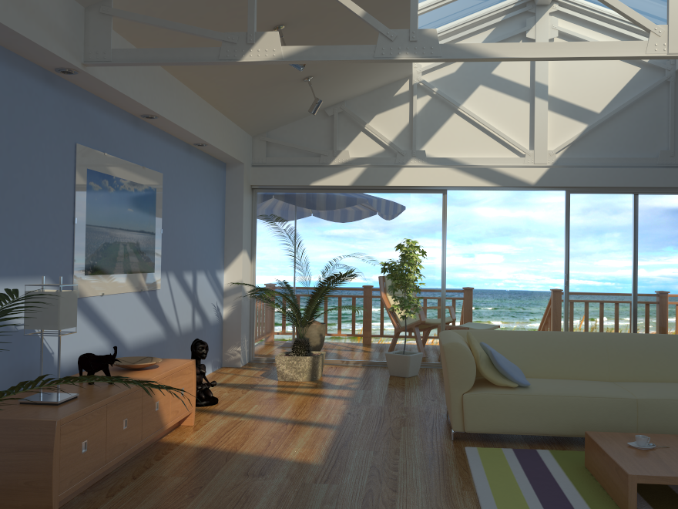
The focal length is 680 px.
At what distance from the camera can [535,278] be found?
13786 millimetres

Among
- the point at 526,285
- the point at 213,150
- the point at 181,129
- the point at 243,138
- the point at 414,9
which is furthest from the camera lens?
the point at 526,285

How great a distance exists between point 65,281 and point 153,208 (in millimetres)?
1430

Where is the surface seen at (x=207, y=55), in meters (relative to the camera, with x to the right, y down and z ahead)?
(-0.72, -1.09, 3.75)

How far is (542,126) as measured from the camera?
24.2 ft

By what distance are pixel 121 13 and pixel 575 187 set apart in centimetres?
520

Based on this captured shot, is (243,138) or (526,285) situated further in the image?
(526,285)

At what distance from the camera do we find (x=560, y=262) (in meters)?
13.7

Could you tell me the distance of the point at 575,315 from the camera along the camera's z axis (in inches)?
290

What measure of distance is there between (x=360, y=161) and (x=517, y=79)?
76.4 inches

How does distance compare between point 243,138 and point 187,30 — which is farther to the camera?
point 243,138

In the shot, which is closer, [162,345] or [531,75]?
[162,345]

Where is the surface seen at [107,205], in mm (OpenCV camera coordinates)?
(-1543, -327, 4576)

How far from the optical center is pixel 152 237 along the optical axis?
17.6 feet

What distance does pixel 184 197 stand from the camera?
241 inches

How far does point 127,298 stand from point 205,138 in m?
1.76

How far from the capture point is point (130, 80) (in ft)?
14.6

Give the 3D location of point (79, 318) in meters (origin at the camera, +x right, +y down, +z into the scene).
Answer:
(-1.60, 0.39, 4.24)

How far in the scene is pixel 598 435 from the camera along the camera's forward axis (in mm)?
3801

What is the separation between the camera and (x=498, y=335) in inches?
202

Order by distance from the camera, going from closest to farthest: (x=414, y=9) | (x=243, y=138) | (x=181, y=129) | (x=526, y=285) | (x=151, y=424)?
(x=414, y=9), (x=151, y=424), (x=181, y=129), (x=243, y=138), (x=526, y=285)

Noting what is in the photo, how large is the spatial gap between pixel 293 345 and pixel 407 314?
119 centimetres

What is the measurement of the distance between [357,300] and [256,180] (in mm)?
1763
